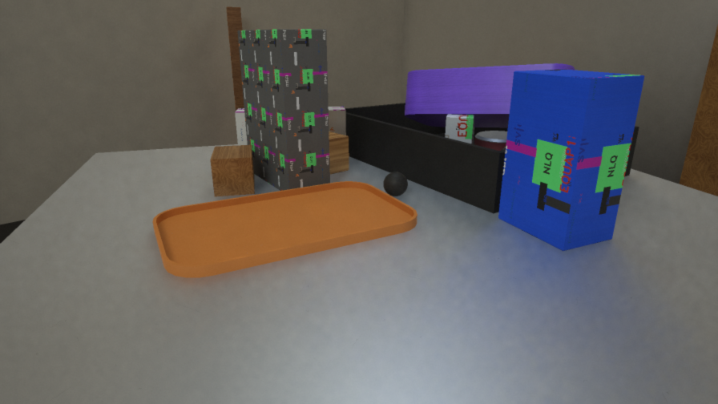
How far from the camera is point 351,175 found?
0.711 m

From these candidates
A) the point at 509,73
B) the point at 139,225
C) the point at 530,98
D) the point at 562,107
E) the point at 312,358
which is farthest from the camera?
the point at 509,73

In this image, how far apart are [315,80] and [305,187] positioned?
141 mm

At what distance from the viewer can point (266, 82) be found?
24.11 inches

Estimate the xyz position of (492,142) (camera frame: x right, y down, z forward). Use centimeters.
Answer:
(22.6, -10.1, 78.2)

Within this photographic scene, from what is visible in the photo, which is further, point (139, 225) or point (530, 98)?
point (139, 225)

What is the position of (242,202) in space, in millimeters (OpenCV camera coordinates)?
(-148, 1, 584)

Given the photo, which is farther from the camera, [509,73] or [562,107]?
[509,73]

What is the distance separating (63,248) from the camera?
18.49 inches

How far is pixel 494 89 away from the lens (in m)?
0.661

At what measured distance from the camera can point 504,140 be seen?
0.777m

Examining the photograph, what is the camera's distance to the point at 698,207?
0.578 meters

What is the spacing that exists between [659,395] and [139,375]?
320mm

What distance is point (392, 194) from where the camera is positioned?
2.000ft

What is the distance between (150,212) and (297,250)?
0.755 feet

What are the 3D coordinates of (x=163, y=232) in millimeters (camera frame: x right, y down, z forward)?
(-211, 33, 500)

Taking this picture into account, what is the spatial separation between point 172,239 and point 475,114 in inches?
17.59

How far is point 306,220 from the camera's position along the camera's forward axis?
531 millimetres

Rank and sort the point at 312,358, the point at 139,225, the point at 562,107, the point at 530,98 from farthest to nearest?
the point at 139,225 > the point at 530,98 > the point at 562,107 > the point at 312,358

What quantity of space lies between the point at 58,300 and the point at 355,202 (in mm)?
331

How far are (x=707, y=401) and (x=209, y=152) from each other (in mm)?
787

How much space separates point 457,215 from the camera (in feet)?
1.819
